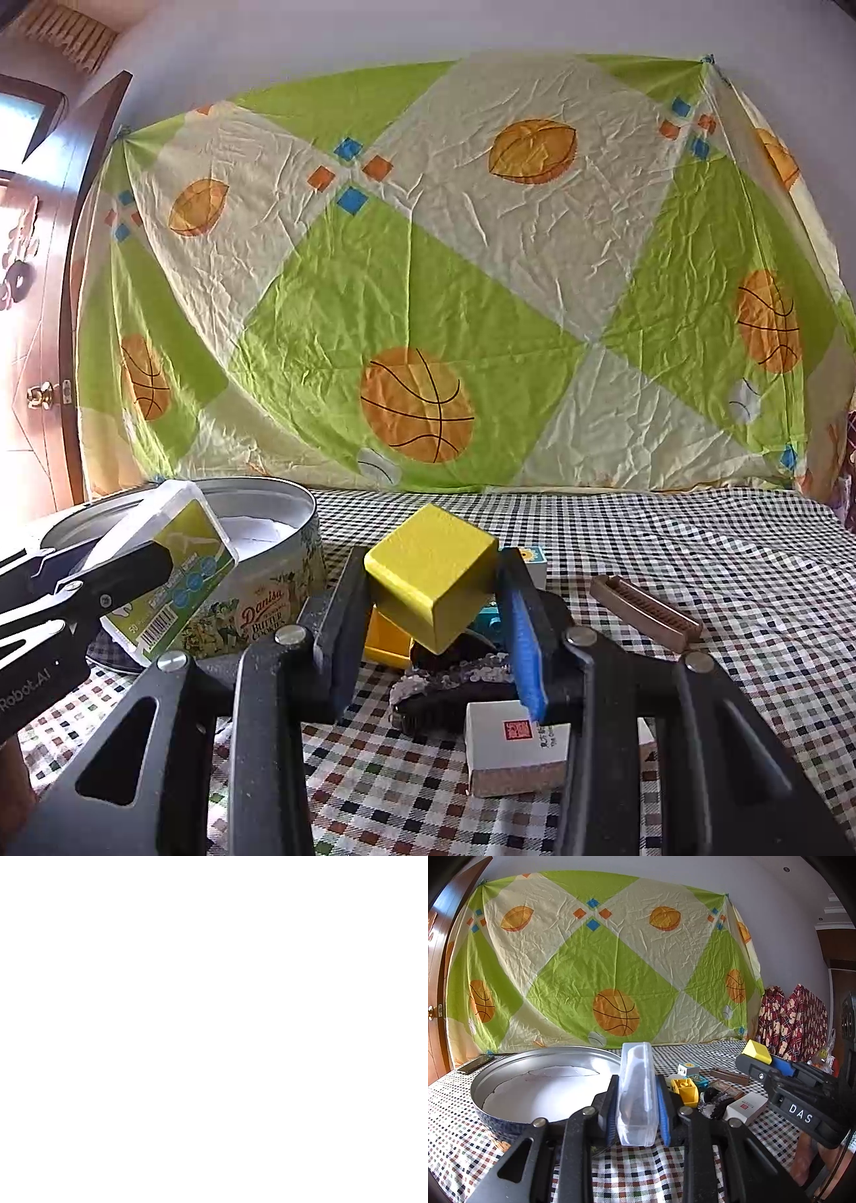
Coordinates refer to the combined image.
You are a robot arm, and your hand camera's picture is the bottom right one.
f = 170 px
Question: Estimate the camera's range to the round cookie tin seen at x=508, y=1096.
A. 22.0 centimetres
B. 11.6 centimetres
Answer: A

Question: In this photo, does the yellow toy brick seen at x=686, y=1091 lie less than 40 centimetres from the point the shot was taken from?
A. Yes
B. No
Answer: A

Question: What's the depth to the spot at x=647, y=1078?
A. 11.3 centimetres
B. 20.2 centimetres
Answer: A

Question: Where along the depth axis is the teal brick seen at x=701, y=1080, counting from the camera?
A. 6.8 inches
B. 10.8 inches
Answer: B

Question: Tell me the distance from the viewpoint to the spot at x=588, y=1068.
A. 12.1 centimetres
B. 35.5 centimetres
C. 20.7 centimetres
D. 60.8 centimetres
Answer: B

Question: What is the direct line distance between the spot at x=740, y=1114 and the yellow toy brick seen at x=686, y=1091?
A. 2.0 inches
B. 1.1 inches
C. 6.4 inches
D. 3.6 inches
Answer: D

